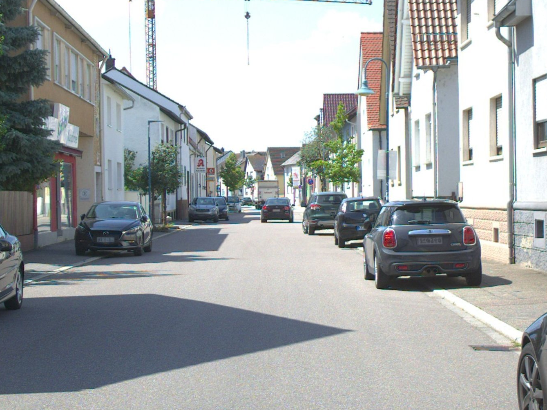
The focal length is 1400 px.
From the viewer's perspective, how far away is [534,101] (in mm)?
27045

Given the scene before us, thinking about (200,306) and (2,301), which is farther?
(200,306)

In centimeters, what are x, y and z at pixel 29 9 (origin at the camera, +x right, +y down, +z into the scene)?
(-623, -497, 3574)

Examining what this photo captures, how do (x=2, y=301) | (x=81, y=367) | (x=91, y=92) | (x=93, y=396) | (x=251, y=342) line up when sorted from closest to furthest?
(x=93, y=396)
(x=81, y=367)
(x=251, y=342)
(x=2, y=301)
(x=91, y=92)

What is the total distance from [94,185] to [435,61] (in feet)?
71.1

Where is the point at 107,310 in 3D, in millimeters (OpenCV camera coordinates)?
(-2213, 1398, 18584)

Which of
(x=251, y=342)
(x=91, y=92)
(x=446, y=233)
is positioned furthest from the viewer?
(x=91, y=92)

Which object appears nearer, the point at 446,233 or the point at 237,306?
the point at 237,306

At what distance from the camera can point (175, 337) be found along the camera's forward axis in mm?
14883

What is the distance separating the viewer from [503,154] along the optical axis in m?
30.9

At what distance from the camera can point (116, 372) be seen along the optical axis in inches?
479

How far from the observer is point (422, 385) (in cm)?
1137

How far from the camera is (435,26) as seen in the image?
4020 cm

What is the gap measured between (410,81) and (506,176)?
1743 cm

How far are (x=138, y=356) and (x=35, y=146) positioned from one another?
69.3 ft

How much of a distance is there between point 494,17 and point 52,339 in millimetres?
19050

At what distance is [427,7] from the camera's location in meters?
40.7

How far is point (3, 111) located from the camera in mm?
28627

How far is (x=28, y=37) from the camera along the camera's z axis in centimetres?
3495

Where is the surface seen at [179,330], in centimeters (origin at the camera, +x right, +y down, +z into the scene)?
(-106, 140, 1576)

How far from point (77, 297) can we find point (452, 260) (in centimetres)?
591

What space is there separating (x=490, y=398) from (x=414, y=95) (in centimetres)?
3768
